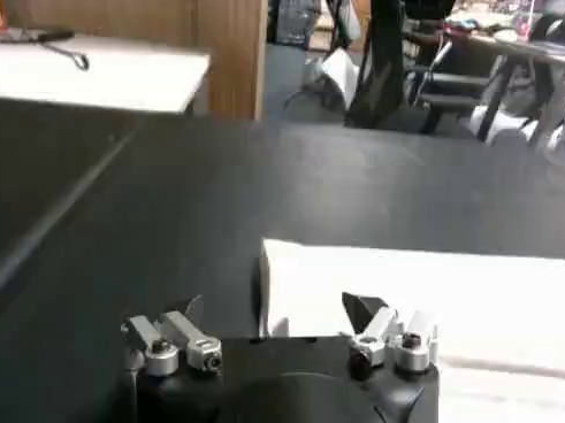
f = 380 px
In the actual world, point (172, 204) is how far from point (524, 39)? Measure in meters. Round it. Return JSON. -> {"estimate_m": 2.05}
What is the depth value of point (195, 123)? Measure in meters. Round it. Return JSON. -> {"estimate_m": 0.52}
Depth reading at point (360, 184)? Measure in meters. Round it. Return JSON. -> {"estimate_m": 0.42}
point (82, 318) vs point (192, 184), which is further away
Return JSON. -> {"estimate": "point (192, 184)"}
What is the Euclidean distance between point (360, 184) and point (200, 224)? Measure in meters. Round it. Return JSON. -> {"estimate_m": 0.19}
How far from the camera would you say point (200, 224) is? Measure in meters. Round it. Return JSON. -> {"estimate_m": 0.33}
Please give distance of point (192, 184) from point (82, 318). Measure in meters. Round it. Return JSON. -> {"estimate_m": 0.18}
